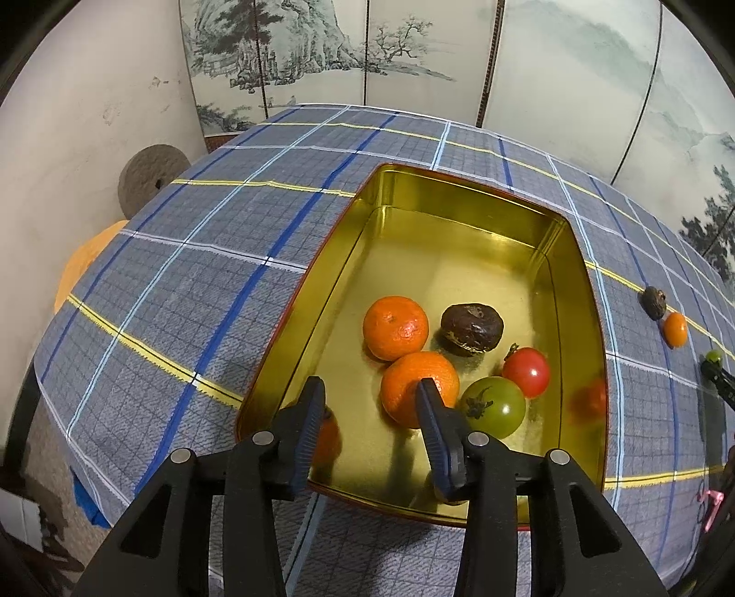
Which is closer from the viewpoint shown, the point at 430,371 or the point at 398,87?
the point at 430,371

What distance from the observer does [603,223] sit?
0.289m

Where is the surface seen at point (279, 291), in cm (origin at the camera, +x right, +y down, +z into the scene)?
(-6.4, -1.4, 19.9)

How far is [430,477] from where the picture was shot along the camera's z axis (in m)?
0.131

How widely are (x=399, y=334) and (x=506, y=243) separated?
0.532 feet

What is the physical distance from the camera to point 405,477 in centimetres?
13.2

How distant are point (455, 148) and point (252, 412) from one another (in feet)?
1.403

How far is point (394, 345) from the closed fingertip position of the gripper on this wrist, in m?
0.029

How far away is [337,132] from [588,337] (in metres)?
0.423

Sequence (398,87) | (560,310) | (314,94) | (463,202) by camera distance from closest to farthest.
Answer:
(560,310)
(463,202)
(398,87)
(314,94)

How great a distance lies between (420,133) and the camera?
0.391m

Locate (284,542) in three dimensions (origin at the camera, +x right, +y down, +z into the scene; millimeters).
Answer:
(-44, 122, 106)

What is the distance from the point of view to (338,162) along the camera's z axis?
1.035 ft

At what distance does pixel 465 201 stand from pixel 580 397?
0.181 metres

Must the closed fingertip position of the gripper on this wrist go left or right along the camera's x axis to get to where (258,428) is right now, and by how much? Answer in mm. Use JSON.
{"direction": "left", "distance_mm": 52}

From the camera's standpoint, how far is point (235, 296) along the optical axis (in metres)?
0.195

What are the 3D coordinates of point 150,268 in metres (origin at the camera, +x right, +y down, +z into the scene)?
(-0.210, -0.041, 0.212)

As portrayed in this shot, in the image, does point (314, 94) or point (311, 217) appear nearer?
point (311, 217)

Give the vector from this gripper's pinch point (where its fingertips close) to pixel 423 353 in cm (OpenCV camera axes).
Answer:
(2.8, -1.3, 0.9)

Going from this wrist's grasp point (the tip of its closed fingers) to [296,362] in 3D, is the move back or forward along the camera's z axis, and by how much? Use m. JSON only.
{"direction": "forward", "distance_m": 0.029}

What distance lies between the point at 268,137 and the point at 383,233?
1.018 feet

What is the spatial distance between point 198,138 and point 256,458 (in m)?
1.833

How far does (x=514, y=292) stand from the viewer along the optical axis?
0.206 metres

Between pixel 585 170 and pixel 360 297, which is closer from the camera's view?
pixel 360 297

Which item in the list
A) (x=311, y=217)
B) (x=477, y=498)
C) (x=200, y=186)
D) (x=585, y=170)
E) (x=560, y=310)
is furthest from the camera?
(x=585, y=170)

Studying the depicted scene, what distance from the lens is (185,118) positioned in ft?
3.446

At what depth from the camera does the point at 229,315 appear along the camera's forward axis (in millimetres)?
186
